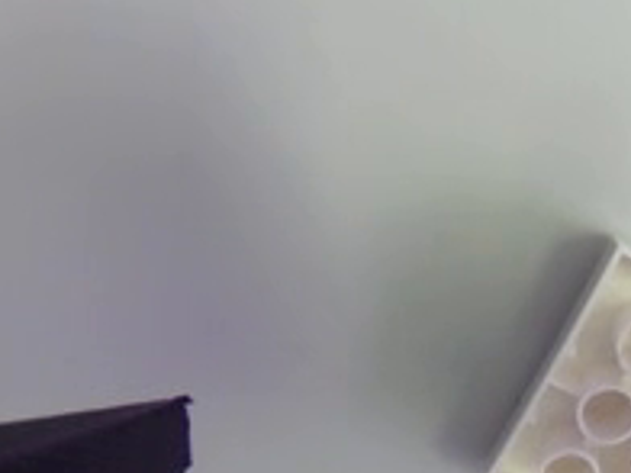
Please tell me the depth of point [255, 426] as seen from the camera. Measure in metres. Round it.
0.19 m
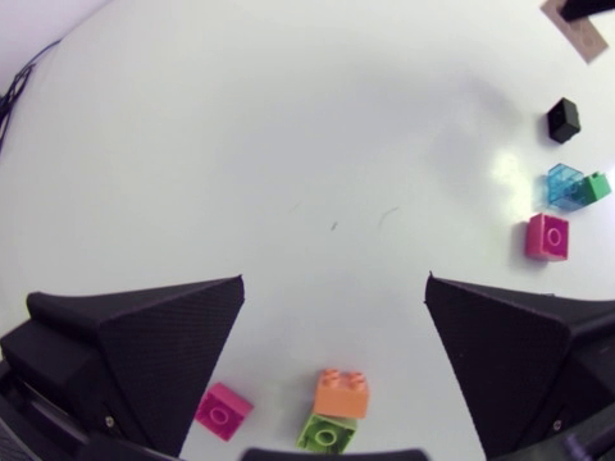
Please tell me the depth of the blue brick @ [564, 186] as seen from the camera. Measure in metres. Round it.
0.16 m
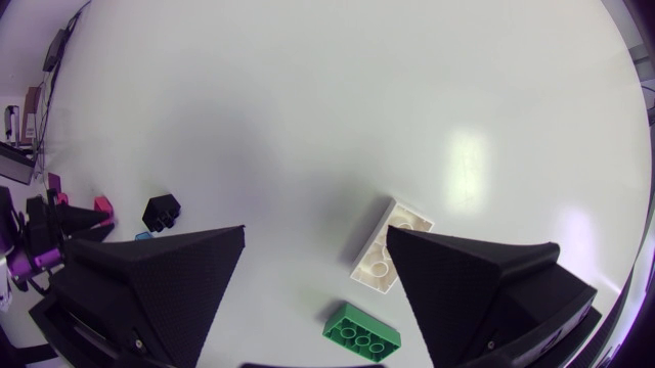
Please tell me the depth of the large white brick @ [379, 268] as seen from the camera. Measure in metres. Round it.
0.15 m
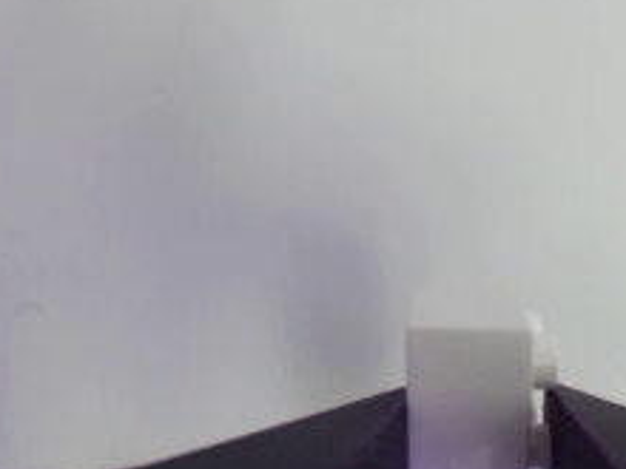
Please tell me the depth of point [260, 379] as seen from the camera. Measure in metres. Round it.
0.23 m
